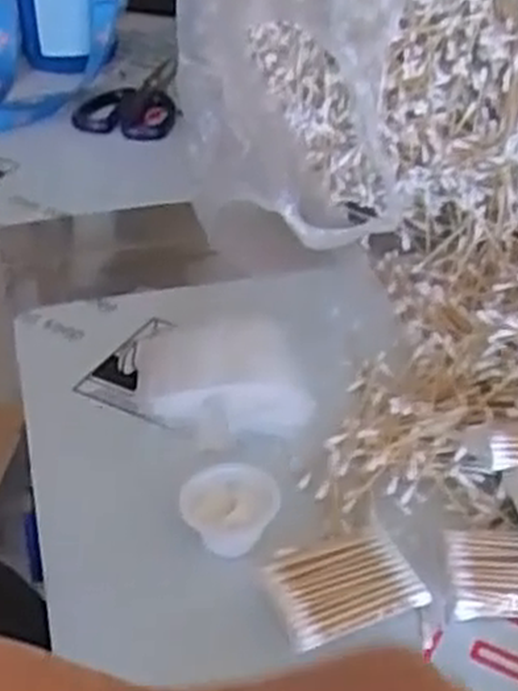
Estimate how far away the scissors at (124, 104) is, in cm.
99.4
